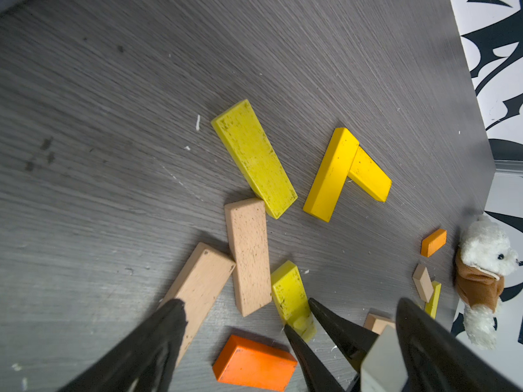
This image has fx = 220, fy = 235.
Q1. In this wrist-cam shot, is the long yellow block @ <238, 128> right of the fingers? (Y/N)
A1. N

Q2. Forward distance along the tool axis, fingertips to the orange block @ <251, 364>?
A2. Still 4 centimeters.

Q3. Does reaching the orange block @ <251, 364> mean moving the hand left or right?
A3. Left!

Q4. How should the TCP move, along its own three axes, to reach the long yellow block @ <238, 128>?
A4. Go 3 centimeters left, 5 centimeters up and 10 centimeters forward.

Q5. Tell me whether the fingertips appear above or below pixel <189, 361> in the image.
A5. In the image, the fingertips are above pixel <189, 361>.

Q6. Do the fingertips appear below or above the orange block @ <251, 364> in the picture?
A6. The fingertips appear above the orange block @ <251, 364> in the picture.

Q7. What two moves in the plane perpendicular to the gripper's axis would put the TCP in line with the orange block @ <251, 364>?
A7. In the gripper frame, pointing the fingers straight at the orange block @ <251, 364> calls for a shift of 3 centimeters left and 13 centimeters down.

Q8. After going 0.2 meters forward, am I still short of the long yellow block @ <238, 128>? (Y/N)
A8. N

